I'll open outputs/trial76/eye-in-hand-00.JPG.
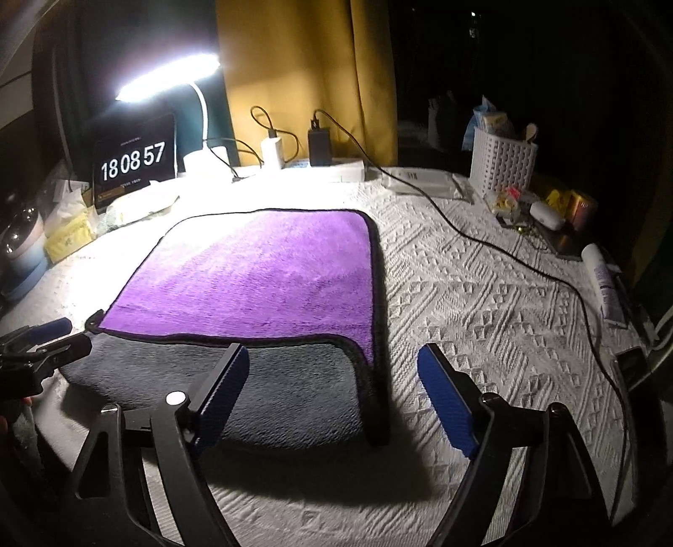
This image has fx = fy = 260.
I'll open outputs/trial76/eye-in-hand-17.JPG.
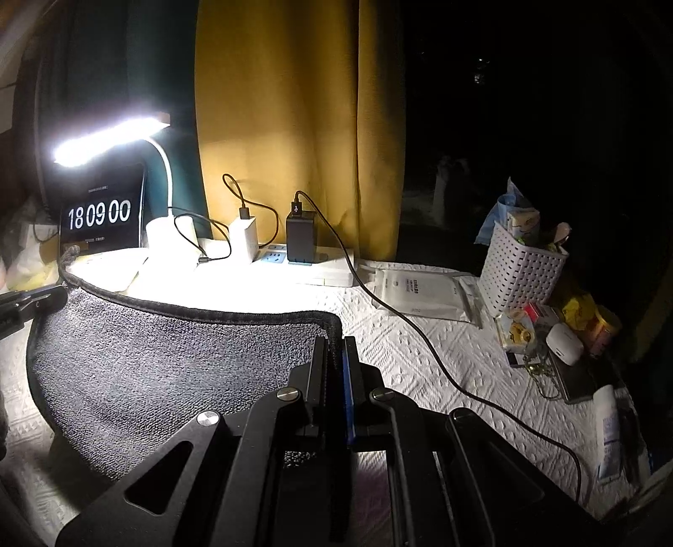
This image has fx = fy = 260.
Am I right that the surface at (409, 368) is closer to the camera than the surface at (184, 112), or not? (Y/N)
Y
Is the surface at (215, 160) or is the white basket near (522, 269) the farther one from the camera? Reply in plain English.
Farther: the surface at (215, 160)
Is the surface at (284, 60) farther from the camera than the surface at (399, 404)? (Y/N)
Y
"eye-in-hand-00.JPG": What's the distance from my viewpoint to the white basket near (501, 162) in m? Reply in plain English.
Roughly 0.327 m.
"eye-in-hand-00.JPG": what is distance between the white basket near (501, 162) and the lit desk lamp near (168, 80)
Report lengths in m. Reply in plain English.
Approximately 0.521 m.
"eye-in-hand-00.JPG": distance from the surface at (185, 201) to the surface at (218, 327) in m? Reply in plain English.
It's about 0.325 m.
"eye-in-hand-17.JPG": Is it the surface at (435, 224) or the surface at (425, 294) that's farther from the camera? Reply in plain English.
The surface at (435, 224), it's more distant.
